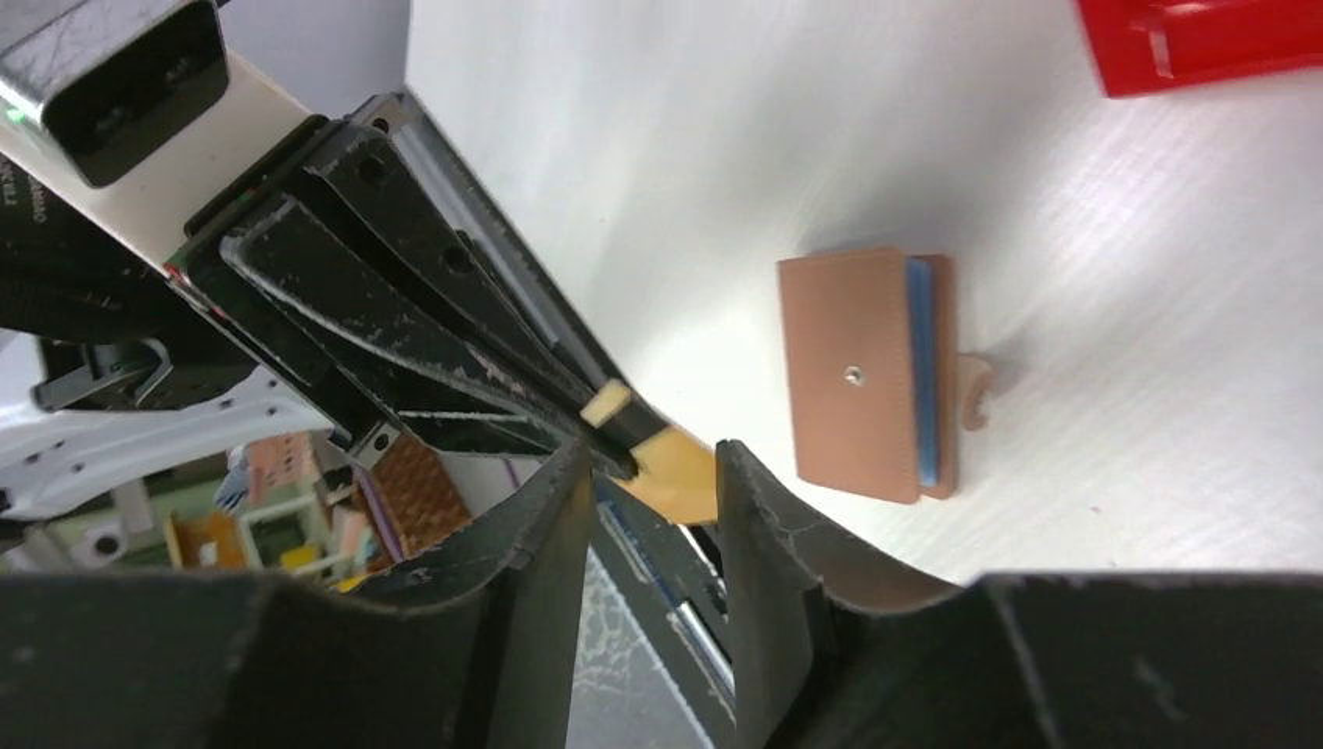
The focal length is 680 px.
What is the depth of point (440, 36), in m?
0.56
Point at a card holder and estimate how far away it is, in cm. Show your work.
Pixel: (861, 383)
Edges: (867, 250), (892, 499)
Apparent span = sqrt((892 - 867)^2 + (499 - 250)^2) = 250 px
Actual span ≈ 10.1 cm
Depth = focal length * actual span / apparent span = 680 * 10.1 / 250 = 27.5 cm
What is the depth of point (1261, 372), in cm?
19.9
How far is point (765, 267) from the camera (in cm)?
34.2
